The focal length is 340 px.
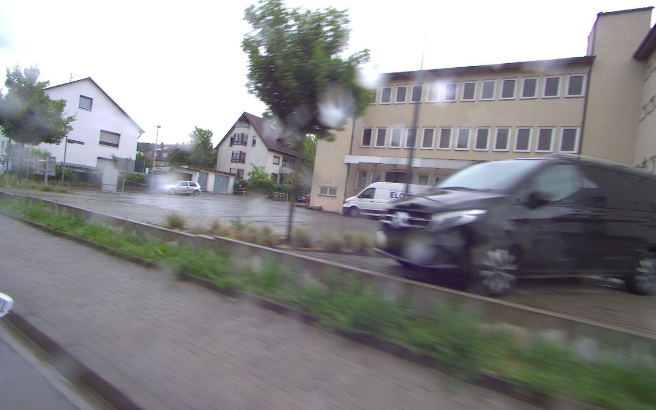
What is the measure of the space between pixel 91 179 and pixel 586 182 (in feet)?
114

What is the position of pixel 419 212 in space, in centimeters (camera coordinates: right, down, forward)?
(115, -2, 433)

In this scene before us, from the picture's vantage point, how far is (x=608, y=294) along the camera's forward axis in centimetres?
508

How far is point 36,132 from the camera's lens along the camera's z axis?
1657cm

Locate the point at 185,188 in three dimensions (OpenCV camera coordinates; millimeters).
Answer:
(-14073, -2451, 32856)

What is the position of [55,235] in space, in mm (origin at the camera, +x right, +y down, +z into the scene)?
(-6233, 475, 7682)

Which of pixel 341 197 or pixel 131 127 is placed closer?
pixel 341 197

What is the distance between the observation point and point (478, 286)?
12.9 feet

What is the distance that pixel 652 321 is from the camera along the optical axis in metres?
3.76

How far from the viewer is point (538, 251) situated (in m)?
4.15

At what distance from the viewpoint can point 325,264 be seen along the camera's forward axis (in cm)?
455

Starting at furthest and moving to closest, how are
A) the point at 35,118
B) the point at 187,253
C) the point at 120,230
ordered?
the point at 35,118 → the point at 120,230 → the point at 187,253

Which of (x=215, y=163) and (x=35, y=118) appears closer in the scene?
(x=35, y=118)

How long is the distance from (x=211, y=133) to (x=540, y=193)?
6019cm

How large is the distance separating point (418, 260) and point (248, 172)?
51525 mm

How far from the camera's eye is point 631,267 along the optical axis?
195 inches

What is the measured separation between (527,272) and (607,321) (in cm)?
88

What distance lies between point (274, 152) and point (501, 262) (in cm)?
4998

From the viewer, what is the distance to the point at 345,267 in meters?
4.46

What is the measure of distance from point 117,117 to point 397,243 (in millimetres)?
39515

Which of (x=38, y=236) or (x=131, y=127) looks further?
(x=131, y=127)

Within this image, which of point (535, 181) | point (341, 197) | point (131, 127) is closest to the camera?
point (535, 181)

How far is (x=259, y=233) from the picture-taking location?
654 centimetres
